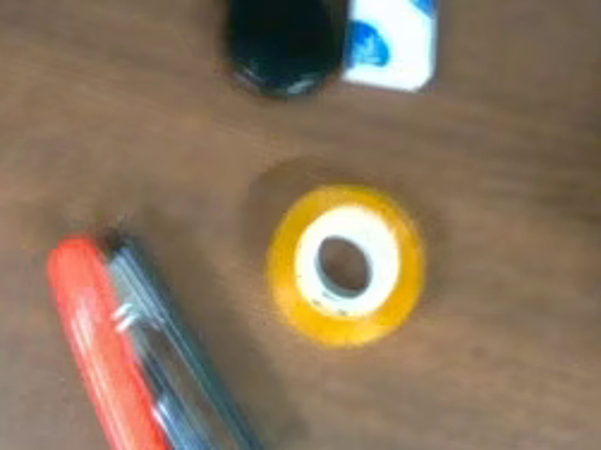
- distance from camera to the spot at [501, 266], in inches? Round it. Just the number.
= 12
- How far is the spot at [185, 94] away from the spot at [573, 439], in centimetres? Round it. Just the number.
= 20
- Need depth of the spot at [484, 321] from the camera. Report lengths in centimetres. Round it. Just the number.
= 30
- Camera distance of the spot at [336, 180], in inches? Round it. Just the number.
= 12
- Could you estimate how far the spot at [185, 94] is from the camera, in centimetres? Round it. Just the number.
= 30
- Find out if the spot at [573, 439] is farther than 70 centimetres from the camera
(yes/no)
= No.
